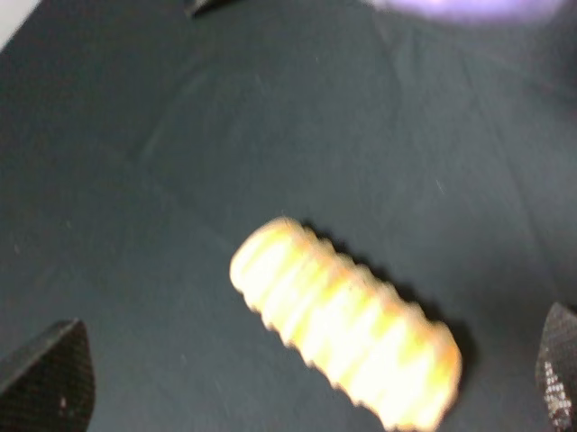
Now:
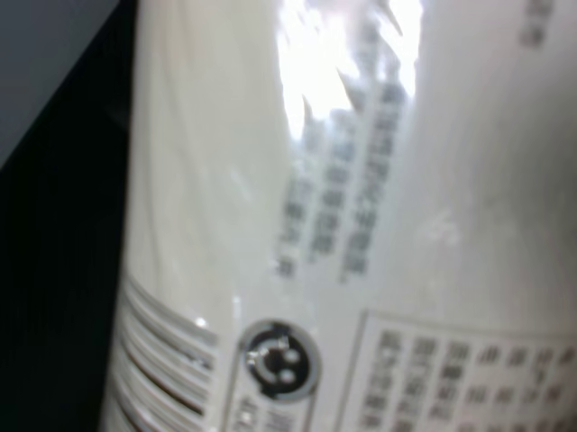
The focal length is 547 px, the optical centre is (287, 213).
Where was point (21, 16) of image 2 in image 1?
out of view
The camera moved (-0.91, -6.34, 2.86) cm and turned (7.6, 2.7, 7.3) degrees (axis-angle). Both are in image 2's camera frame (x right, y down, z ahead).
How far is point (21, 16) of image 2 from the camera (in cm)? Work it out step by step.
Match in image 1: out of view, so can't triangulate
Estimated depth: about 53.9 cm
